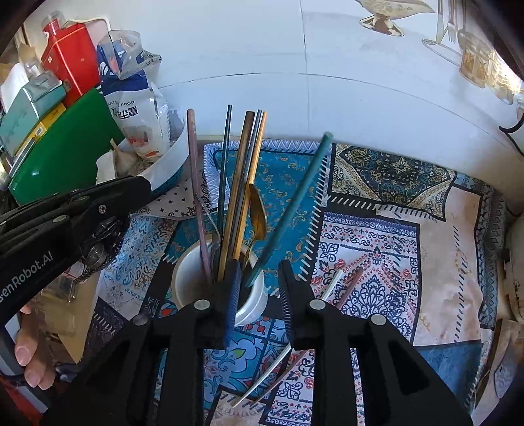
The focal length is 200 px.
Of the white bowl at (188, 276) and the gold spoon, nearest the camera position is the gold spoon.
